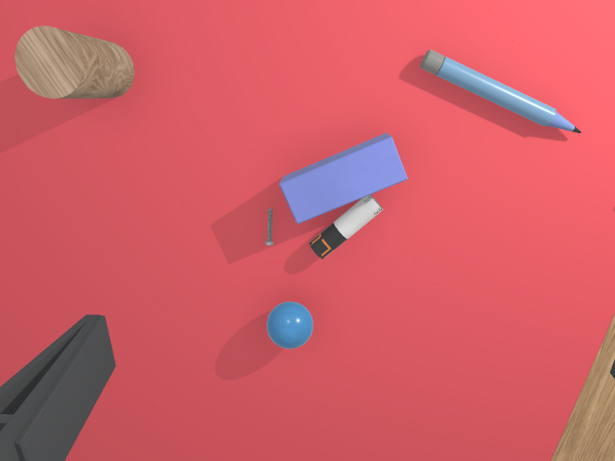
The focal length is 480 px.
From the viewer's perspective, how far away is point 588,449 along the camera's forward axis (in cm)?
139.4

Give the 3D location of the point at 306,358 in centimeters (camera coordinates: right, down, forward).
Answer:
(-0.1, 11.7, 44.5)

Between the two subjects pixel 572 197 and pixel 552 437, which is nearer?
pixel 572 197

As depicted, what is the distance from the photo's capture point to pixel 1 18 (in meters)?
0.377

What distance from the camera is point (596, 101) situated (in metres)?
0.375

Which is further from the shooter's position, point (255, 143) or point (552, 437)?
point (552, 437)

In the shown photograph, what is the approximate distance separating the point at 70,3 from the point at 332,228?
0.267 m

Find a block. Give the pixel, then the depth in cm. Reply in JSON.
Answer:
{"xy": [343, 178], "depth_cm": 36.0}

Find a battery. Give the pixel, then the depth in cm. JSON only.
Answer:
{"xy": [345, 226], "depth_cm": 39.1}

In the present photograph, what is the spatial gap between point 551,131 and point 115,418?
469mm

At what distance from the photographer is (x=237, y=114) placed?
389 millimetres

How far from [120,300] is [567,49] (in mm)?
423

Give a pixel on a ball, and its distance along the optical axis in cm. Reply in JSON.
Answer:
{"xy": [289, 324], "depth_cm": 39.5}

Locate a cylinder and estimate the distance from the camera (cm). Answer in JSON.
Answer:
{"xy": [72, 65], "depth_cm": 30.3}

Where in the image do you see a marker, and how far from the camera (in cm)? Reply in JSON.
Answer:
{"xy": [494, 91], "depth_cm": 36.2}

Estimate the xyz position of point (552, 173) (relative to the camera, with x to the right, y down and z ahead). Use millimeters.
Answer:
(198, -46, 391)

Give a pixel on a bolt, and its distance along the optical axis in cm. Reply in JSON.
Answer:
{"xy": [269, 228], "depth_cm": 40.8}

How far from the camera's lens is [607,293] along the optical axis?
16.37 inches

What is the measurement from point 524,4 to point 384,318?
272 mm

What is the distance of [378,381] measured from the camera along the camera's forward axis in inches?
17.63

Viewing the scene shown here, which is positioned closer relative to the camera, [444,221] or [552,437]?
[444,221]

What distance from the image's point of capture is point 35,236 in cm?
42.4

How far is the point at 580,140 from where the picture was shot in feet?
1.257
